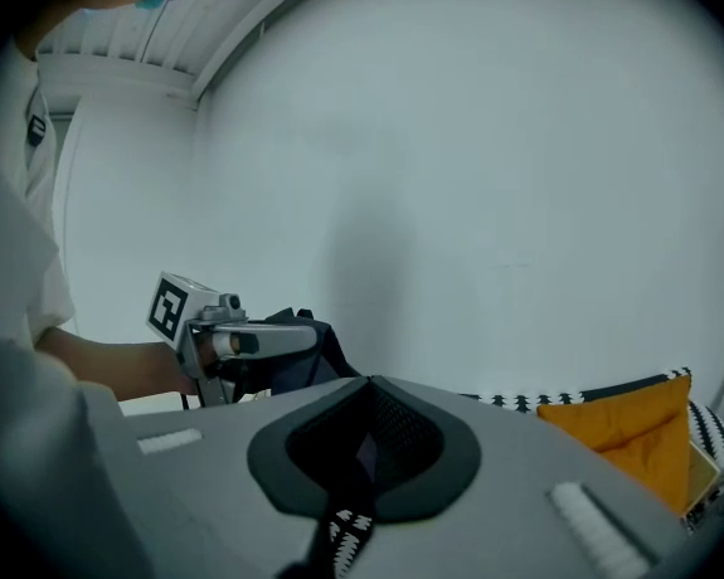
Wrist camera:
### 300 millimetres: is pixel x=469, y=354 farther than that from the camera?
yes

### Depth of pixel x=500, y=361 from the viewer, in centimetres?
about 50.5 centimetres

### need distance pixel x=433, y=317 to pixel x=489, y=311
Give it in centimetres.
about 17.4 centimetres

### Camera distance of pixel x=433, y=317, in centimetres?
about 58.7 centimetres

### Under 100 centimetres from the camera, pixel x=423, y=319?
yes

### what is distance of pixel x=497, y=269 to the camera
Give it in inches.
about 18.2 inches

